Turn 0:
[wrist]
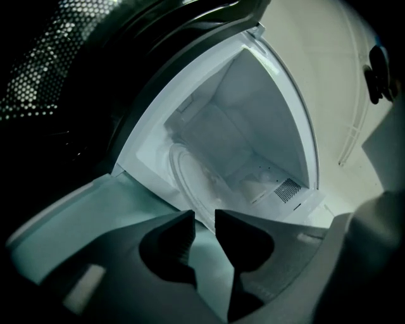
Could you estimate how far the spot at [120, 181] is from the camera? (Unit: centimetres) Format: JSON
{"result_cm": 9.6}
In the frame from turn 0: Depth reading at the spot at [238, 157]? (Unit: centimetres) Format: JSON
{"result_cm": 38.4}
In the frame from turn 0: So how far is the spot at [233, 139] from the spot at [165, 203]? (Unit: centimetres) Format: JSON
{"result_cm": 31.3}
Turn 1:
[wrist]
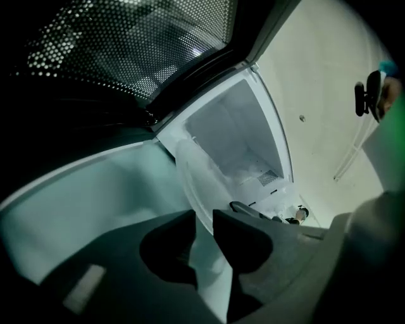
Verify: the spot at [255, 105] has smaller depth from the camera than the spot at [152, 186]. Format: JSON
{"result": false}
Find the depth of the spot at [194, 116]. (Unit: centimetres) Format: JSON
{"result_cm": 39.0}
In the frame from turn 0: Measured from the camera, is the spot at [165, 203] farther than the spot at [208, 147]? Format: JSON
{"result": false}
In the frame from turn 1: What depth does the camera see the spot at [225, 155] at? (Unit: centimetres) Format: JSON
{"result_cm": 48.2}
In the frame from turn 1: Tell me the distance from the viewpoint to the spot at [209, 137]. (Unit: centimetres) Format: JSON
{"result_cm": 43.4}
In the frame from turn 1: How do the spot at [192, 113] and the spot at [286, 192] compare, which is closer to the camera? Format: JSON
{"result": "spot at [192, 113]"}
